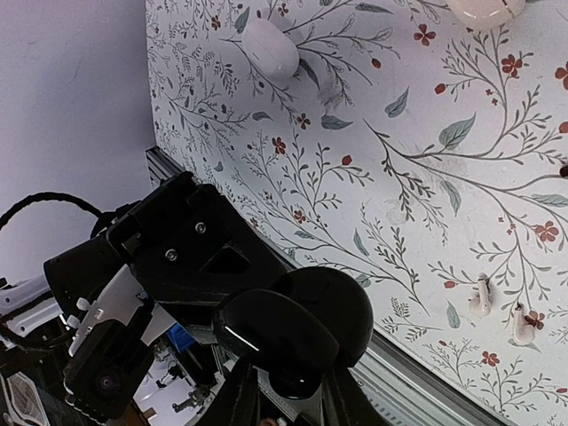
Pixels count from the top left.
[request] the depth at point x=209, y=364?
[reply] approx. 266.5 centimetres
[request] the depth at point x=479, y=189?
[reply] approx. 17.0 centimetres
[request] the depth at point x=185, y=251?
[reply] approx. 14.8 centimetres
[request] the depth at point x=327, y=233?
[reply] approx. 30.0 centimetres
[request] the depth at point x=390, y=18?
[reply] approx. 16.5 centimetres
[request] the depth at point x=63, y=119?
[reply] approx. 45.8 centimetres
